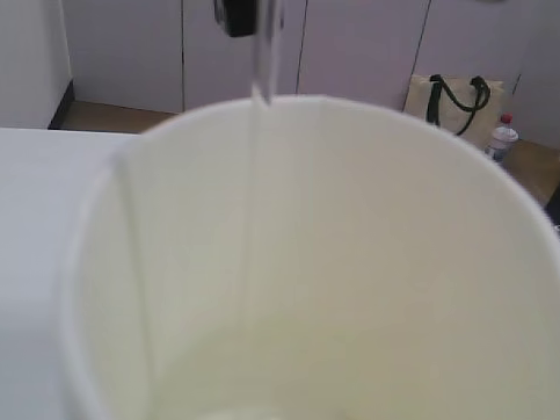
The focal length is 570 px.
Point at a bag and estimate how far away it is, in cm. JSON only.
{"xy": [468, 110], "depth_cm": 198.2}
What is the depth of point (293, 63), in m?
1.880
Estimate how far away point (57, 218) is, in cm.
36.4
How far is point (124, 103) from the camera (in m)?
1.874
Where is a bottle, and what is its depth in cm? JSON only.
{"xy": [504, 138], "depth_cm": 191.9}
